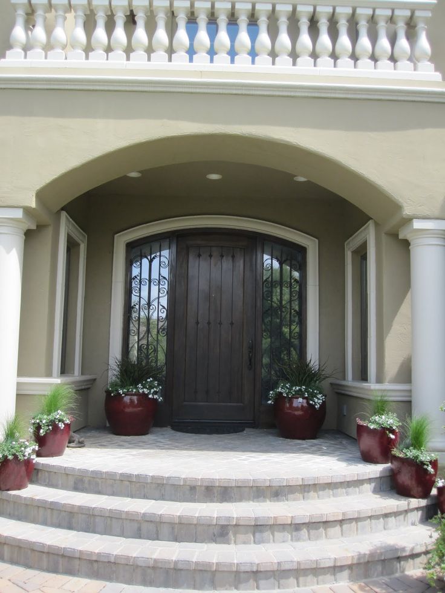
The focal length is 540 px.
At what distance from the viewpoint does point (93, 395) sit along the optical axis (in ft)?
22.7

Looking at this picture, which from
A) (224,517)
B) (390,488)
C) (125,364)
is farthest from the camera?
(125,364)

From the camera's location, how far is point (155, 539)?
12.5 feet

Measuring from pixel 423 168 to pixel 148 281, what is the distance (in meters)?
3.75

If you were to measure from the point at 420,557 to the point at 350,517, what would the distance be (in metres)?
0.55

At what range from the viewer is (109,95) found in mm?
5070

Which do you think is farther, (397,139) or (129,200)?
(129,200)

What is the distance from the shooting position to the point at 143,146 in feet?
16.8

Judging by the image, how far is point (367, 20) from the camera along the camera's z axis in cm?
540

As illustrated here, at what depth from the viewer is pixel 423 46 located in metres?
5.25

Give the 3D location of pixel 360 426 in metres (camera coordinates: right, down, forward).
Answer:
(1.25, 1.17, 4.88)

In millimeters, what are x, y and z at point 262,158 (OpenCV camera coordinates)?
(400, -1392, 5461)

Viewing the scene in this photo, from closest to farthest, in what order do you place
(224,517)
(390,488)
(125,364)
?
(224,517), (390,488), (125,364)

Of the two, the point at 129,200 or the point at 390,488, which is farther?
the point at 129,200

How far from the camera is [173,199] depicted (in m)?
7.19

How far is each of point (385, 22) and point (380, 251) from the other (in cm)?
226

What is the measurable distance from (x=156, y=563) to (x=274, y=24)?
598 centimetres

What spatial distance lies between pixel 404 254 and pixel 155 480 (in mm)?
3307

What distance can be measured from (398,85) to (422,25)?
29.9 inches

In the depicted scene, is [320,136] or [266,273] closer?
[320,136]

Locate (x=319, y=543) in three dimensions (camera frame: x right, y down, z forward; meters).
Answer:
(0.68, 1.74, 3.80)

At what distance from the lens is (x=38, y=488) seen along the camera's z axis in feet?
14.4

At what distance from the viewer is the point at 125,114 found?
5.05m
